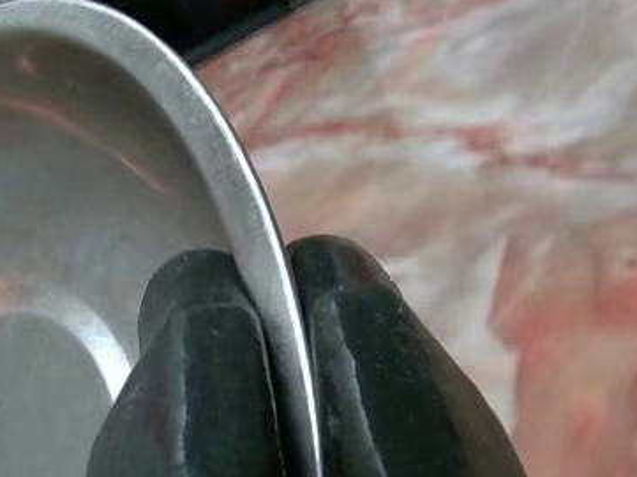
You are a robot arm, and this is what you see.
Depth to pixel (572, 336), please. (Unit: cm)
24.1 cm
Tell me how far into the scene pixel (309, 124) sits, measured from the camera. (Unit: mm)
494 mm
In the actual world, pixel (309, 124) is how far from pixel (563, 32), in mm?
161 mm
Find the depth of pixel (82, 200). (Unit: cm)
13.7 cm
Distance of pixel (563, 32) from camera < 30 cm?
no
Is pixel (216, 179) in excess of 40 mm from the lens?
yes
